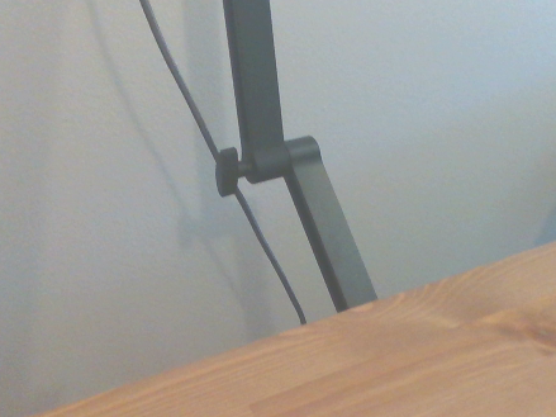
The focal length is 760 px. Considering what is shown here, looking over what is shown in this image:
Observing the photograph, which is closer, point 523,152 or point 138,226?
point 138,226

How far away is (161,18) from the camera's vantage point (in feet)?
2.10

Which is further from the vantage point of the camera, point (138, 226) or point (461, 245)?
point (461, 245)

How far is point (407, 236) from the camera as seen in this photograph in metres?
0.89

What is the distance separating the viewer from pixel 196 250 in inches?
29.88

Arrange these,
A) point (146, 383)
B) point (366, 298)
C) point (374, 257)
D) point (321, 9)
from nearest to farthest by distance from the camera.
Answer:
1. point (146, 383)
2. point (366, 298)
3. point (321, 9)
4. point (374, 257)

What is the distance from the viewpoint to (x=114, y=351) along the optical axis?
775 millimetres

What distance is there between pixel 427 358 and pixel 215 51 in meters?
0.36

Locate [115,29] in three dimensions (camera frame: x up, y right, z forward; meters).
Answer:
(0.140, -0.127, 0.623)

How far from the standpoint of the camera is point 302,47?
0.70 meters

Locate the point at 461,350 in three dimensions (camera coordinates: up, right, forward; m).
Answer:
(-0.080, 0.103, 0.424)

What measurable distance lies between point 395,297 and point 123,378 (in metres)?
0.42

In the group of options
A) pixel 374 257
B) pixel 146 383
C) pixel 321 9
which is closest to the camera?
pixel 146 383

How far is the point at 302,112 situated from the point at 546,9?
0.958 ft

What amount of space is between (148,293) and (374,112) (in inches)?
11.35

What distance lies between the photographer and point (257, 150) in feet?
1.81

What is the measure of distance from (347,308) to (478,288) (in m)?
0.09

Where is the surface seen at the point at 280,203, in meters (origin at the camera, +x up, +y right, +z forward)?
(0.005, 0.003, 0.773)

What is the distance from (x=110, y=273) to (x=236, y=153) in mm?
224

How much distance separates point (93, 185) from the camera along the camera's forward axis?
67.8 cm

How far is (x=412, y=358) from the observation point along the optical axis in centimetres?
41.8

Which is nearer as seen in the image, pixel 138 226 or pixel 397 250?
pixel 138 226

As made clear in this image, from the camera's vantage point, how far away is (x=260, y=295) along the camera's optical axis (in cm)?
82.5
